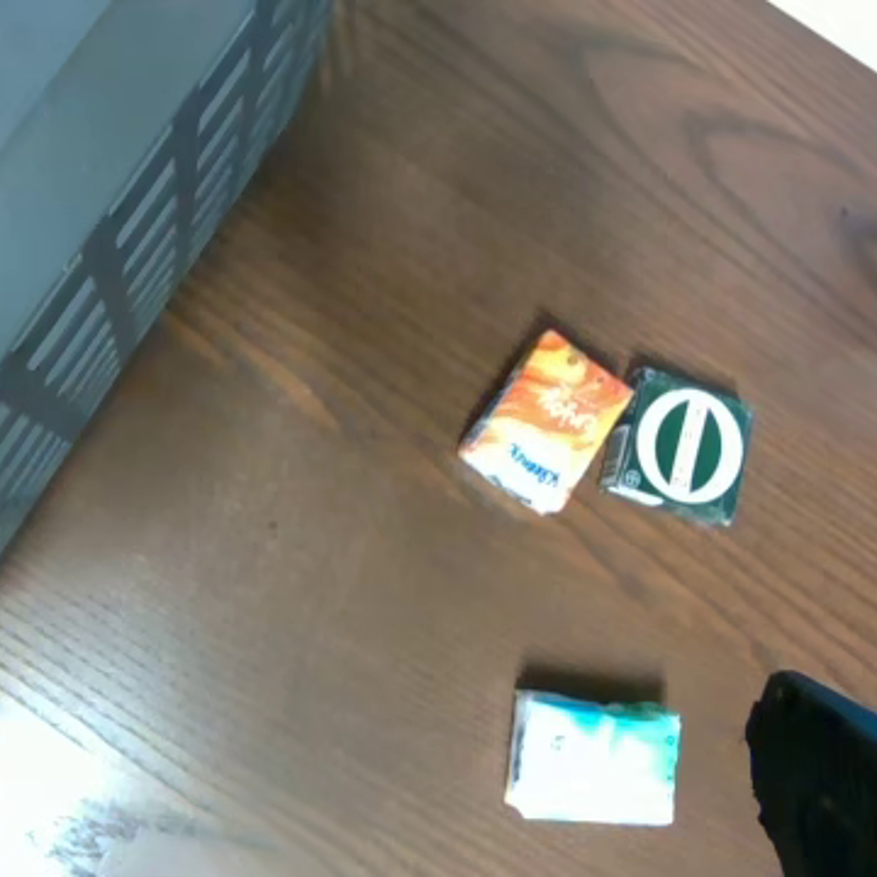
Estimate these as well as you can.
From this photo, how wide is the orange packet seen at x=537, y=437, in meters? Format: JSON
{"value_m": 0.053}
